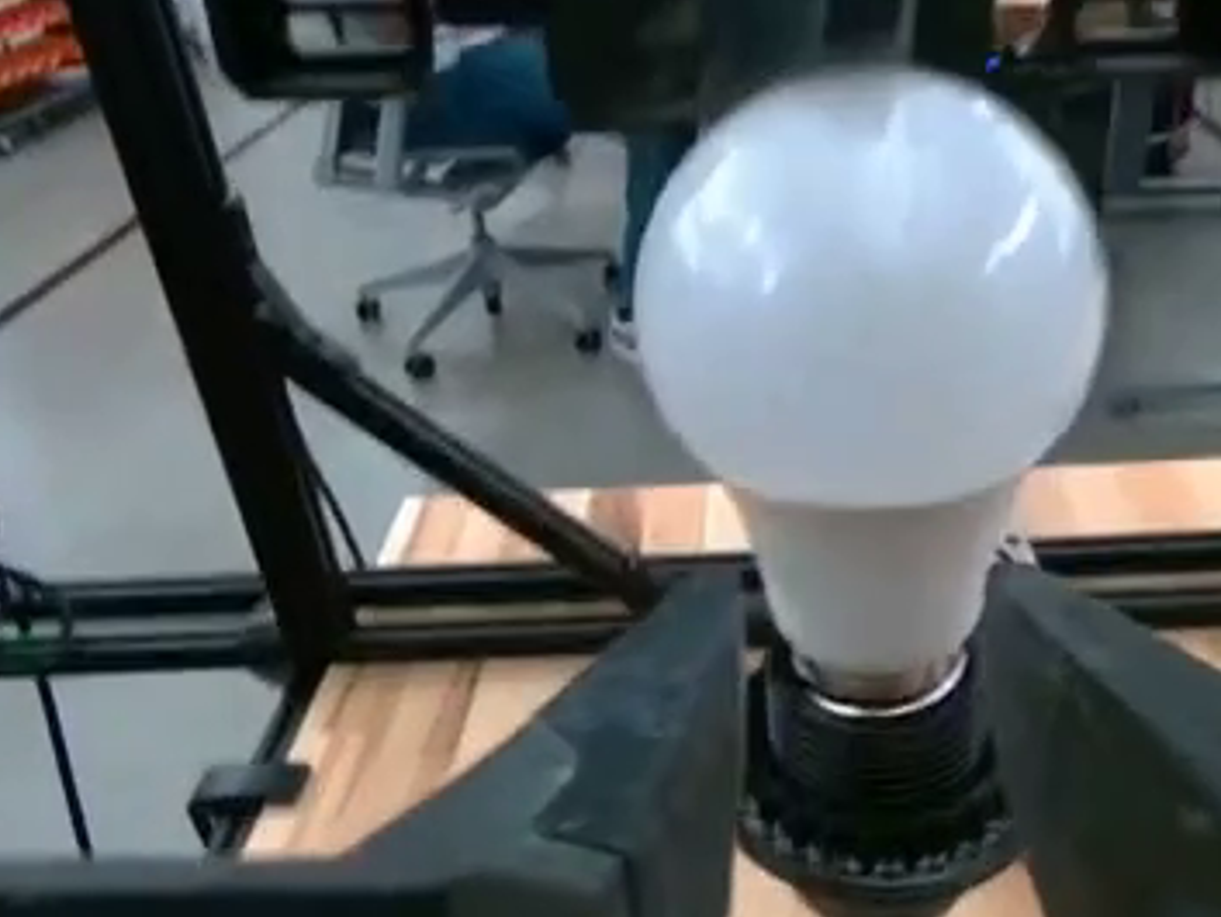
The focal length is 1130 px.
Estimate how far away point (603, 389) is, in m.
2.265
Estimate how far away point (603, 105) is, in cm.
16.9
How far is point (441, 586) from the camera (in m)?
0.718
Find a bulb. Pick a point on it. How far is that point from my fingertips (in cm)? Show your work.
Where the fingertips would meet: at (869, 624), depth ≈ 10.9 cm
Bulb: at (869, 278), depth ≈ 11.3 cm
Forward = object depth - fingertip depth = 11.3 - 10.9 = 0.4 cm
Right of the fingertips ≈ 0.0 cm
Down from the fingertips ≈ -3.4 cm
Distance = sqrt(forward^2 + right^2 + down^2) = sqrt(0.4^2 + 0.0^2 + (-3.4)^2) = 3.4 cm
